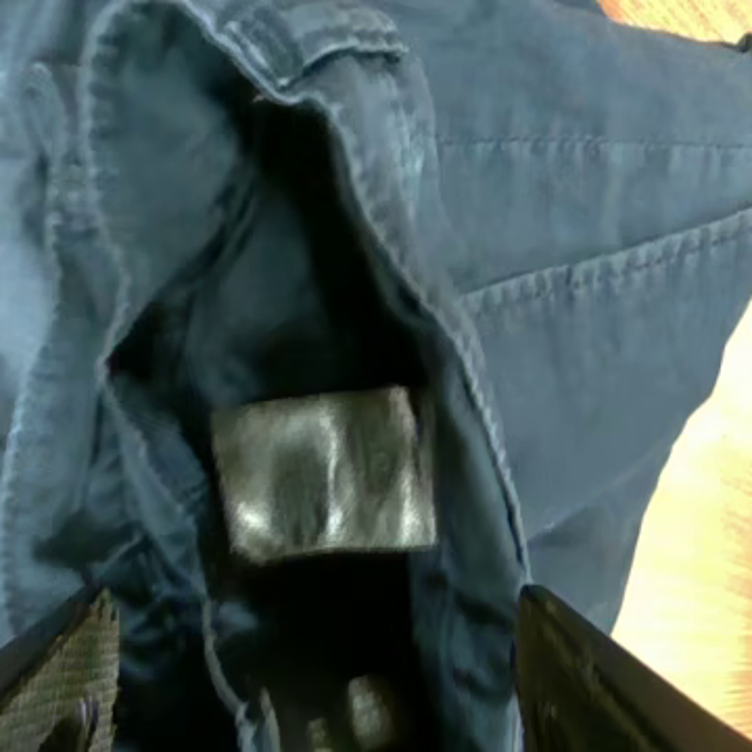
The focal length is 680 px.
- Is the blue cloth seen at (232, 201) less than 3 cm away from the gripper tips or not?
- nope
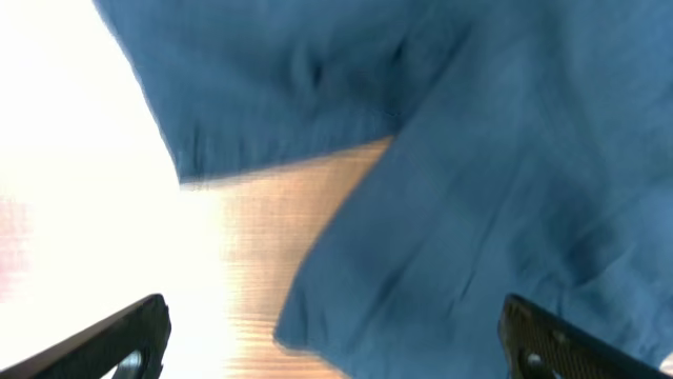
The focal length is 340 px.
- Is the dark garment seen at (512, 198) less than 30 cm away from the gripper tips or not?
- yep
